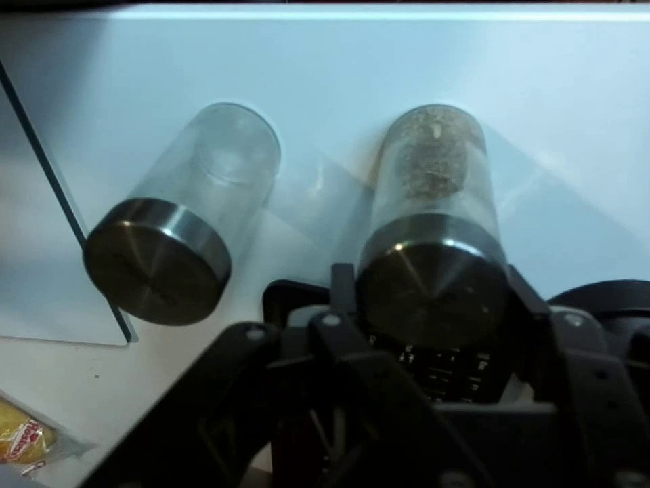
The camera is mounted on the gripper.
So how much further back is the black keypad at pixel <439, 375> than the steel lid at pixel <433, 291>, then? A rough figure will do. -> By about 13 centimetres.
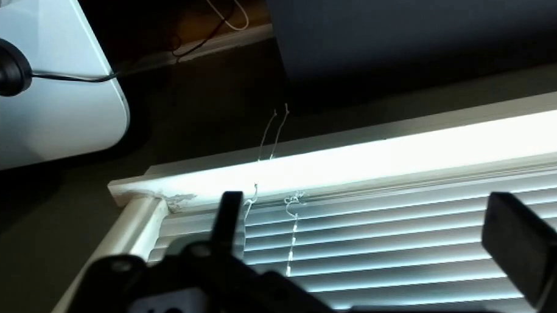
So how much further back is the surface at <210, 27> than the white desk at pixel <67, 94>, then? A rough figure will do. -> By about 66 centimetres.
